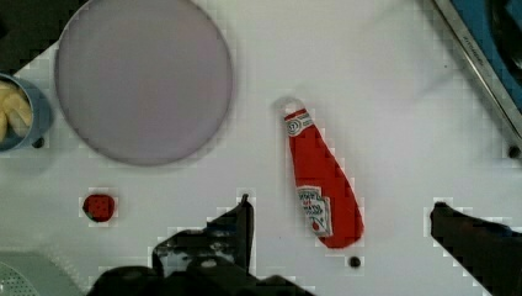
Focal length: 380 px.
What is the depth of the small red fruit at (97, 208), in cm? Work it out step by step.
Actual size ≈ 4.1 cm
Endpoints: (83, 208), (113, 208)
Apparent size = 113 - 83 = 30 px
Depth = focal length × actual size / apparent size = 380 × 4.1 / 30 = 51.9 cm
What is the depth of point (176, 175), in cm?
53.2
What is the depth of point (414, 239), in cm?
53.3
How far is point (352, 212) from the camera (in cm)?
49.8
